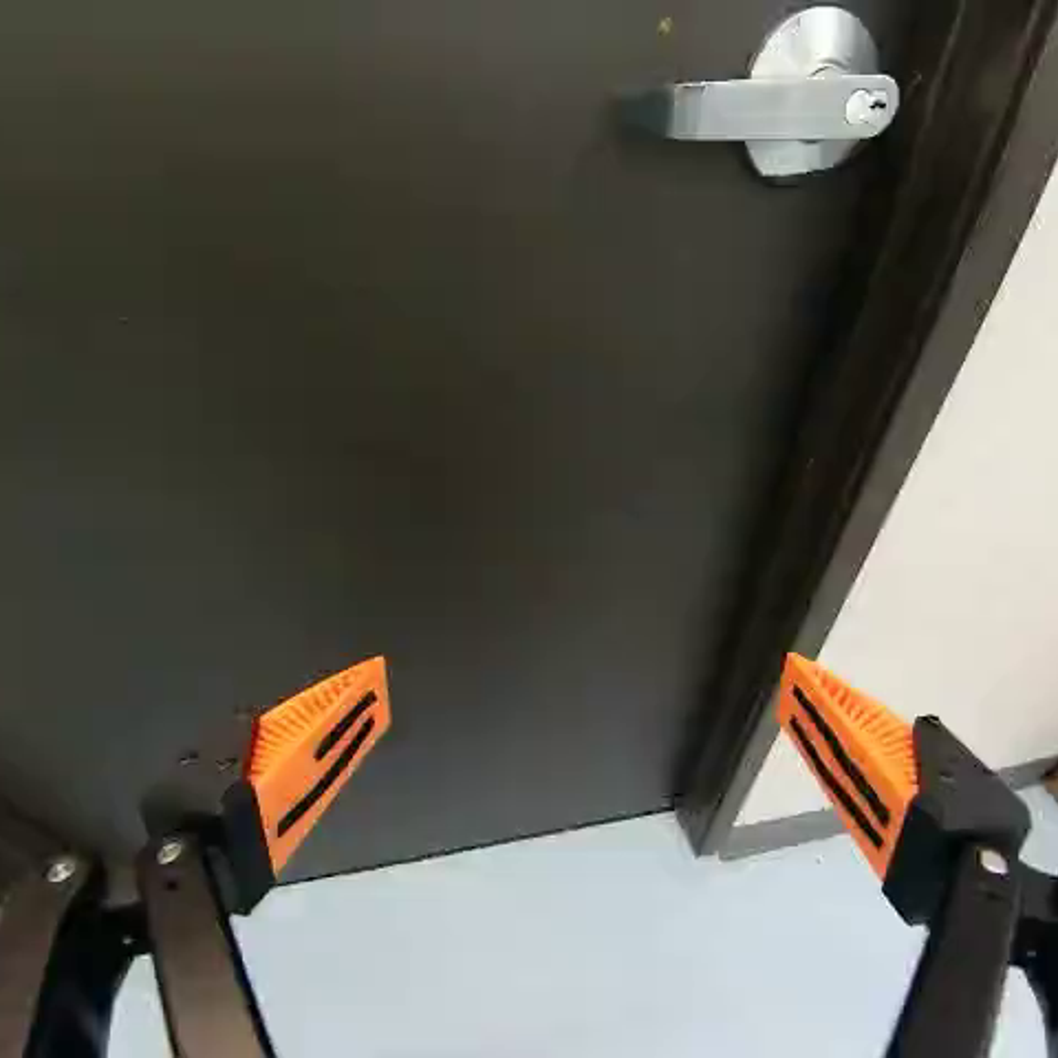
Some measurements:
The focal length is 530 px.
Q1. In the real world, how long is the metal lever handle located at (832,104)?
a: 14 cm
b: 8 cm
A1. a

